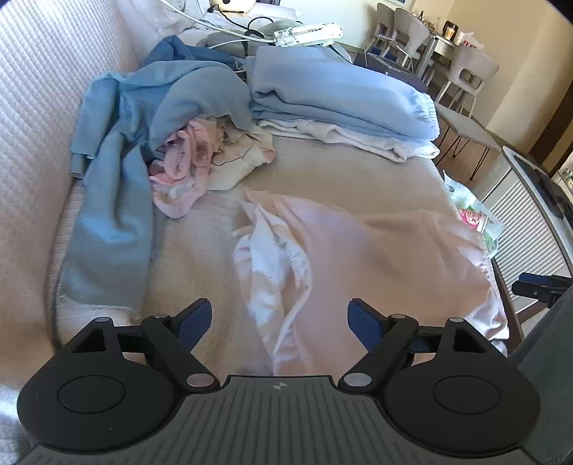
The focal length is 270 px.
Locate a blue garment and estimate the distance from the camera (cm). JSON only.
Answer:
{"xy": [118, 150], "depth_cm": 23.0}

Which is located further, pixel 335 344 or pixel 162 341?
pixel 335 344

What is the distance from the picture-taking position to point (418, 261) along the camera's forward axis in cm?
27.3

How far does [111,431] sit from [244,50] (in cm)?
65.7

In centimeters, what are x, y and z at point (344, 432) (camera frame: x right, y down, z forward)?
(1.4, 3.9, 4.3)

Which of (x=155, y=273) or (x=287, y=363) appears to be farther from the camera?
(x=155, y=273)

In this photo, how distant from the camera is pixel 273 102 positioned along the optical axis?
0.319 meters

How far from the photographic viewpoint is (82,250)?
189 millimetres

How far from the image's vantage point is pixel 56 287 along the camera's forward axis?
0.538 ft

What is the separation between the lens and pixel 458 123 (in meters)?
1.048

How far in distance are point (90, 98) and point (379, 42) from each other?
3359mm

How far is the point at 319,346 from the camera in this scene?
212 millimetres

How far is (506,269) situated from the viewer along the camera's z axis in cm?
58.4

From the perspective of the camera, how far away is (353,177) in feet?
1.116

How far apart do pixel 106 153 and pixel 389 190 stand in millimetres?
347

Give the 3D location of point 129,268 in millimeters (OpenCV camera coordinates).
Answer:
(-125, 24, 202)

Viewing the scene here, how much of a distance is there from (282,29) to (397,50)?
2283mm
